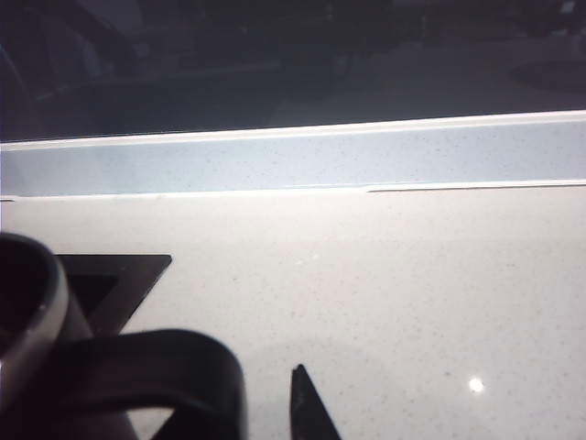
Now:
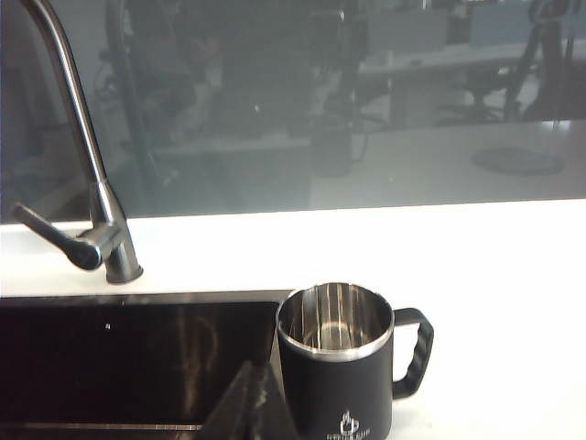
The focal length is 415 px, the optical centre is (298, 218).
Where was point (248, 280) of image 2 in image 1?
[103, 240]
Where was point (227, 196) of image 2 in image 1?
[95, 109]
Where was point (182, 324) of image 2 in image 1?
out of view
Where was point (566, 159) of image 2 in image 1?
out of view
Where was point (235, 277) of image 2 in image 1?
[88, 234]
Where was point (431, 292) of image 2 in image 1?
[394, 266]
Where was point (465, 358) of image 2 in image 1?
[426, 424]
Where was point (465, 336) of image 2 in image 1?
[438, 365]
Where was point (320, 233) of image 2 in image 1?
[236, 167]
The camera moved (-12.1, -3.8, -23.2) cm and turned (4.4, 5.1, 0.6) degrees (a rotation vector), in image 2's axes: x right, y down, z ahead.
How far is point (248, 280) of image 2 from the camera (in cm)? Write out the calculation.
Same point in image 1: (103, 240)
Lens distortion: small
Corrected for the turn = (103, 240) rotated by (-4.4, -5.1, -0.6) degrees = (55, 276)
Disparity in x = 55 - 248 = -193 px
Pixels from centre = 55 - 298 = -243 px
Depth = (focal length · move right - pixels from centre · move ahead) / disparity = (415 · (-12.1) - (-243) · (-23.2)) / (-193) = (-5021.5 - 5637.6) / (-193) = -10659.1 / (-193) = 55.2 cm
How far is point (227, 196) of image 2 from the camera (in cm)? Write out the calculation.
Same point in image 1: (95, 109)
Lens distortion: small
Corrected for the turn = (95, 109) rotated by (-4.4, -5.1, -0.6) degrees = (50, 140)
Disparity in x = 50 - 227 = -177 px
Pixels from centre = 50 - 298 = -248 px
Depth = (focal length · move right - pixels from centre · move ahead) / disparity = (415 · (-12.1) - (-248) · (-23.2)) / (-177) = (-5021.5 - 5753.6) / (-177) = -10775.1 / (-177) = 60.9 cm
